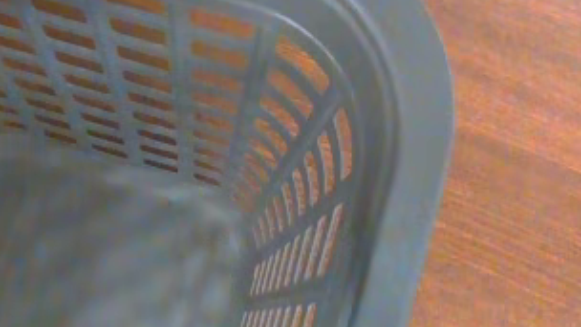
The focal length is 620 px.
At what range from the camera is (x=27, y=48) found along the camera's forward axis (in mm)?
319

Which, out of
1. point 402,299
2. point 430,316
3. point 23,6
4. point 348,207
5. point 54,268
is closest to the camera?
point 402,299

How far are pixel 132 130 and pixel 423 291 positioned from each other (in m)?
0.243

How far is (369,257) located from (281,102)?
0.339 feet

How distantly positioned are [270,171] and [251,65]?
90mm

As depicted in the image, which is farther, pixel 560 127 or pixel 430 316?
pixel 560 127

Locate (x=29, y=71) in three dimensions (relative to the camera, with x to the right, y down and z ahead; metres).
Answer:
(-0.140, -0.049, 0.327)

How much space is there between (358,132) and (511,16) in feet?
1.260

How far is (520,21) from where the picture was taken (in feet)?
1.751

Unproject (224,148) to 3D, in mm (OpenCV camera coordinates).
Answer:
(-38, -8, 353)

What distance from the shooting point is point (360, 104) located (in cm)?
20.0

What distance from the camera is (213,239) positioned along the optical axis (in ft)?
1.394

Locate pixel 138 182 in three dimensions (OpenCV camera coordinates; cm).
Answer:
(-10.7, 1.4, 43.0)

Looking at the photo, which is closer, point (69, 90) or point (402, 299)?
point (402, 299)

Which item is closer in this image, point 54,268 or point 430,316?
point 54,268

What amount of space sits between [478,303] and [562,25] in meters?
0.238

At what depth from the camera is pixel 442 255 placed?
473mm

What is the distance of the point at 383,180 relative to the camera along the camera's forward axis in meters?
0.181

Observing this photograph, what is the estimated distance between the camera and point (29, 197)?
0.420 meters

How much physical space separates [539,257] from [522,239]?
1.8 cm

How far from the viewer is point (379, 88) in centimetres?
19.0

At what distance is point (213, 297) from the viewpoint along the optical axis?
41.4 centimetres

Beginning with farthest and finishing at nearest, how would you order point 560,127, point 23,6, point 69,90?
1. point 560,127
2. point 69,90
3. point 23,6
